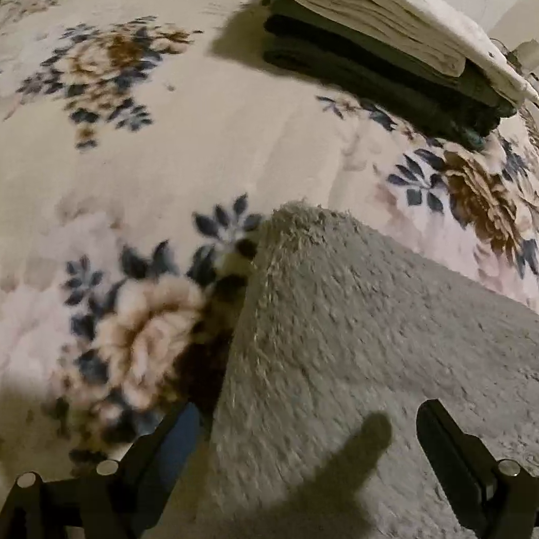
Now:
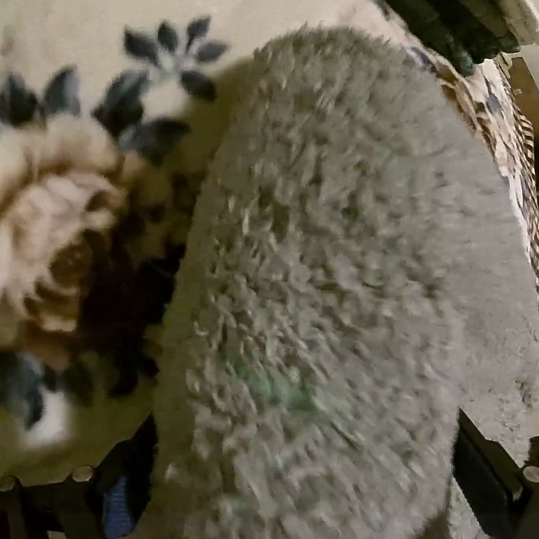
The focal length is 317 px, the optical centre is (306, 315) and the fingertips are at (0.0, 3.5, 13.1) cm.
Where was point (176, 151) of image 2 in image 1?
[240, 297]
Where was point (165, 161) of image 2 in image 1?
[236, 302]
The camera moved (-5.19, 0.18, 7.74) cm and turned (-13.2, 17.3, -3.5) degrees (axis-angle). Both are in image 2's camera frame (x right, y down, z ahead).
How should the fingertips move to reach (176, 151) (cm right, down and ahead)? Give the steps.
In image 1: (240, 297)
Lens distortion: too large to triangulate
Depth ≈ 11.3 cm
Right of the camera ≈ -5.5 cm
Down from the camera ≈ -6.9 cm
From the fingertips = (right, down, depth) - fingertips = (-5.5, -6.9, 11.3) - (0.0, 3.5, 13.1) = (-5.5, -10.4, -1.8) cm
Is that point where the fingertips would close? no
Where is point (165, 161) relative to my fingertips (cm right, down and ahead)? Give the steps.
In image 1: (236, 302)
Lens distortion: too large to triangulate
Depth ≈ 11.2 cm
Right of the camera ≈ -5.9 cm
Down from the camera ≈ -6.4 cm
From the fingertips = (right, down, depth) - fingertips = (-5.9, -6.4, 11.2) - (0.0, 3.5, 13.1) = (-5.9, -9.9, -1.9) cm
Is that point where the fingertips would close? no
